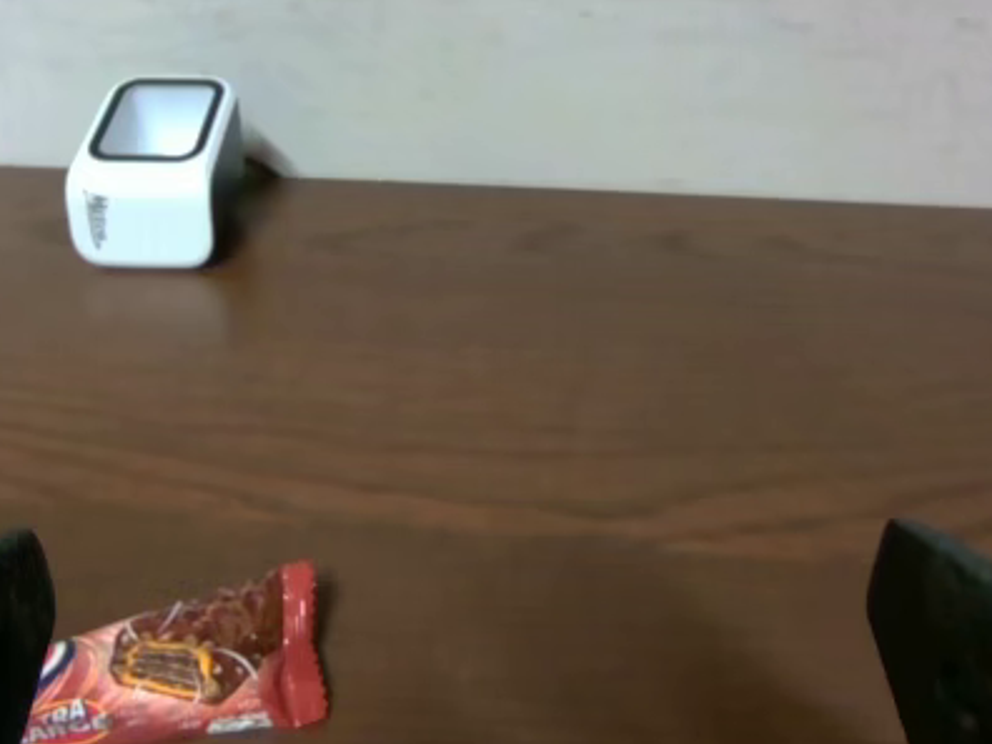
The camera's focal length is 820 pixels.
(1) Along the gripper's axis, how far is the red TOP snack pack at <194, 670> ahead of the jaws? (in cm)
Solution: 10.5 centimeters
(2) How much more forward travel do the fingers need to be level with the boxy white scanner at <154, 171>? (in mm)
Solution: 387 millimeters
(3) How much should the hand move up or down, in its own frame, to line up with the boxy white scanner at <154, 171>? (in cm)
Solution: 5.3 centimeters down
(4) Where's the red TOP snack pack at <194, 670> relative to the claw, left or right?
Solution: left
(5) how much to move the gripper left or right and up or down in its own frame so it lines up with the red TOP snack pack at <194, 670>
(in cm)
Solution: 7.8 centimeters to the left / 13.1 centimeters down
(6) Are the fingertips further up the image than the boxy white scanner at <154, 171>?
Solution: no
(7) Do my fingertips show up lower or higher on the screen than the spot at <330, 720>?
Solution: higher
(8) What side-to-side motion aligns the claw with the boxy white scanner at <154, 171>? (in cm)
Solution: 17.4 centimeters to the left
